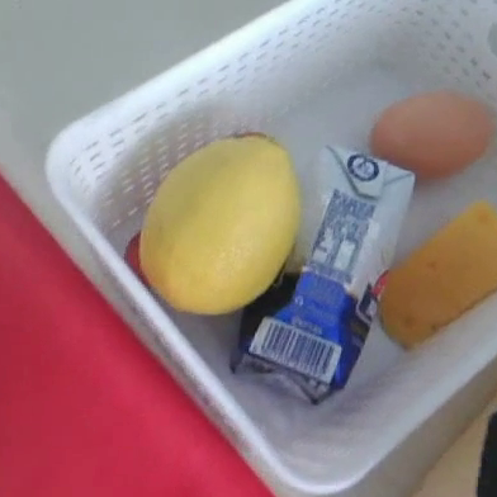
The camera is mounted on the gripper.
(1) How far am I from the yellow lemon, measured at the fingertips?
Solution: 0.11 meters from the fingertips.
